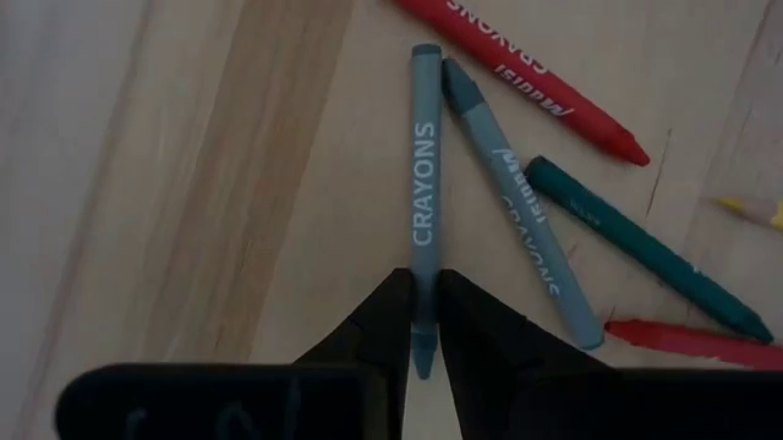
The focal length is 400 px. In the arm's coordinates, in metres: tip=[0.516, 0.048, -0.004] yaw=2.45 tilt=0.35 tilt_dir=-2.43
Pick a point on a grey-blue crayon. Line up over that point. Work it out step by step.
Grey-blue crayon: at (423, 201)
Where the gripper would land: (430, 292)
Error right in the picture ≈ -0.003 m
Error up in the picture ≈ 0.025 m
Picture right, in the arm's axes = (cos(yaw), sin(yaw)) = (cos(2.45), sin(2.45)) = (-0.770, 0.638)
Picture up, in the arm's axes = (-sin(yaw), cos(yaw)) = (-0.638, -0.770)
Move = error right × picture right + error up × picture up = -0.003 × (-0.770, 0.638) + 0.025 × (-0.638, -0.770) = (-0.014, -0.021) m
Target = tip + move = (0.516, 0.048) + (-0.014, -0.021) = (0.502, 0.027) m
Distance to move = √((-0.014)² + (-0.021)²) = 0.025 m
Lined up before moving (within 0.02 m)? 0.025 ≥ 0.02, so no
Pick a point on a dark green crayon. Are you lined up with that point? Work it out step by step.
Dark green crayon: at (636, 245)
Where the gripper would land: (430, 292)
Error right in the picture ≈ 0.055 m
Error up in the picture ≈ 0.013 m
Picture right, in the arm's axes = (cos(yaw), sin(yaw)) = (cos(2.45), sin(2.45)) = (-0.770, 0.638)
Picture up, in the arm's axes = (-sin(yaw), cos(yaw)) = (-0.638, -0.770)
Move = error right × picture right + error up × picture up = 0.055 × (-0.770, 0.638) + 0.013 × (-0.638, -0.770) = (-0.051, 0.025) m
Target = tip + move = (0.516, 0.048) + (-0.051, 0.025) = (0.465, 0.073) m
Distance to move = √((-0.051)² + 0.025²) = 0.057 m
Lined up (within 0.02 m)? 0.057 ≥ 0.02, so no
